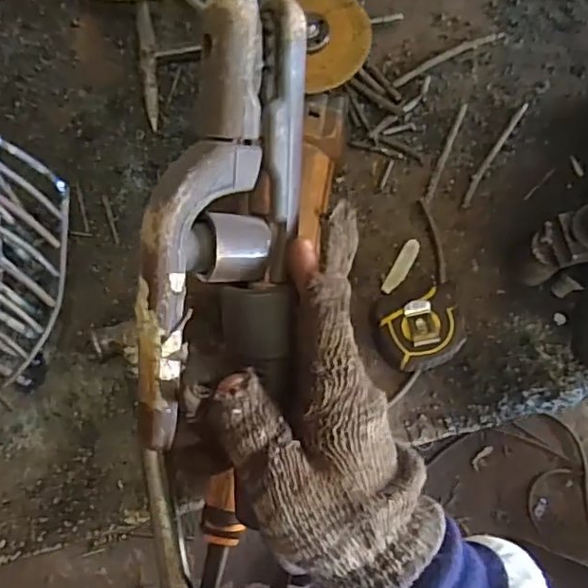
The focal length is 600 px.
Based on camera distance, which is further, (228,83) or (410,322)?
(410,322)

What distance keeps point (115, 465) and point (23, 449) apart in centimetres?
7.1

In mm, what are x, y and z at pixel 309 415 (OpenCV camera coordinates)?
(6, 55, 259)

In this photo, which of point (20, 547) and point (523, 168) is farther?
point (523, 168)

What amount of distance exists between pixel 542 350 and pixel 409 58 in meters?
0.272

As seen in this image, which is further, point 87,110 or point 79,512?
point 87,110

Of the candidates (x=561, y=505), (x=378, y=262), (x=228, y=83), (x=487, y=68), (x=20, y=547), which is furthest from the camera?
(x=561, y=505)

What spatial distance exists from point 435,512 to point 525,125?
1.201ft

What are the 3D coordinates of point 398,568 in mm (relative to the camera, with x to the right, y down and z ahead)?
(47, 125, 258)

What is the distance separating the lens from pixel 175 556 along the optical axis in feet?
1.257

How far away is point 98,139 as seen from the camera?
0.519m

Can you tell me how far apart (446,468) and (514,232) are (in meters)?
0.910

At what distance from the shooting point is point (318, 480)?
0.250 meters

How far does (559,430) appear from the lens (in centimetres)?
133.5

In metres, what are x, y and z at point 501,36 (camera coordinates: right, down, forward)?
(0.172, -0.210, 0.565)

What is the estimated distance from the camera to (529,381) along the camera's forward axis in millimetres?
434

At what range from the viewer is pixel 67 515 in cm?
40.1

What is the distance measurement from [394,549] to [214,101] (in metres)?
0.203

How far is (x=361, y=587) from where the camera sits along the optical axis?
0.259 meters

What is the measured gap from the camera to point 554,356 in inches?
18.07

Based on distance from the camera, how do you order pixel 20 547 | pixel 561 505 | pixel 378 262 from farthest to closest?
pixel 561 505
pixel 378 262
pixel 20 547

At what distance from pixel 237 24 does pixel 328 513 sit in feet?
0.638

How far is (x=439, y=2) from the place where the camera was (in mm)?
578
